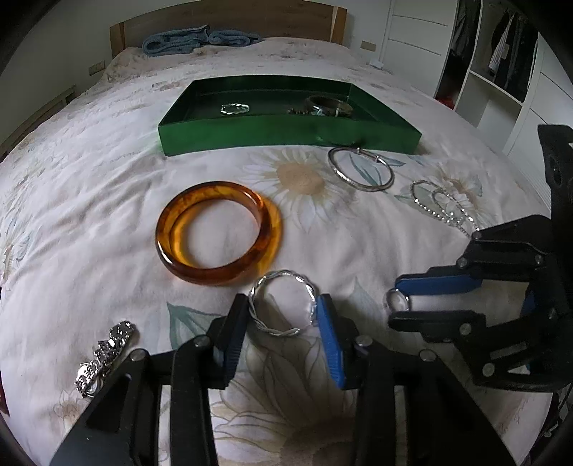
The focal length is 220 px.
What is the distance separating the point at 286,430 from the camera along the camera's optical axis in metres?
0.074

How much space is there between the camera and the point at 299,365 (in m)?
0.096

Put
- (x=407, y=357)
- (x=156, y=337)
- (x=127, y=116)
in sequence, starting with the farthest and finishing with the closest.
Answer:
1. (x=127, y=116)
2. (x=156, y=337)
3. (x=407, y=357)

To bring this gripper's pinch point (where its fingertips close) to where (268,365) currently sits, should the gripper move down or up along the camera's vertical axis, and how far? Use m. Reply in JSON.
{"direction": "down", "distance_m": 0.026}

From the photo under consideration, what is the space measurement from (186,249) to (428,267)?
0.536 ft

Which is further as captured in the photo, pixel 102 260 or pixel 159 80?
pixel 159 80

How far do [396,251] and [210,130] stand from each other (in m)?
0.186

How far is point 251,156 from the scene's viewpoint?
0.185 m

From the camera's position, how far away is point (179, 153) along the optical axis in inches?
7.35

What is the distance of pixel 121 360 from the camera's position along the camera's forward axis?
8.5cm

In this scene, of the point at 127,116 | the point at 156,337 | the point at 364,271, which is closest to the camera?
the point at 156,337

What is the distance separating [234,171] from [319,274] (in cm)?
10.9

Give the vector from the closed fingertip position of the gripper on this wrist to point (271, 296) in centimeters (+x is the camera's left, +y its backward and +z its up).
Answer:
(0.6, 1.5, 0.5)

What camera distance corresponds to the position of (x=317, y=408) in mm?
82

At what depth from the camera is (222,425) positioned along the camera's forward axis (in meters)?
0.075

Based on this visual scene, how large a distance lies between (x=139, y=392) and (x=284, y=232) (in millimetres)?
117

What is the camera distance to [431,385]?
48 millimetres

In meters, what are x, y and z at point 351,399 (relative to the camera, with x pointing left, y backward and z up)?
(-0.033, -0.085, -0.078)

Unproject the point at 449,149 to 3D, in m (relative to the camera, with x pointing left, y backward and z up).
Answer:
(-0.287, -0.276, 0.159)

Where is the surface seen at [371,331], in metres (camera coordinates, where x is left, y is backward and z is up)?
(-0.048, -0.106, -0.049)

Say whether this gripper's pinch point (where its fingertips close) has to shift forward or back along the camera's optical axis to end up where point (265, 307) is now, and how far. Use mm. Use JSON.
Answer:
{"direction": "back", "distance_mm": 18}

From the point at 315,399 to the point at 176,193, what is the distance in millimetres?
166

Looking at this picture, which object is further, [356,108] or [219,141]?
[356,108]

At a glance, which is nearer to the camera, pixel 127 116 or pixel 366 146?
pixel 366 146

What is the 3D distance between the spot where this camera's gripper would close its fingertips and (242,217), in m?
0.060

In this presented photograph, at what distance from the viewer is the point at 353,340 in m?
0.078

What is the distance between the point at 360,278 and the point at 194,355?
98 millimetres
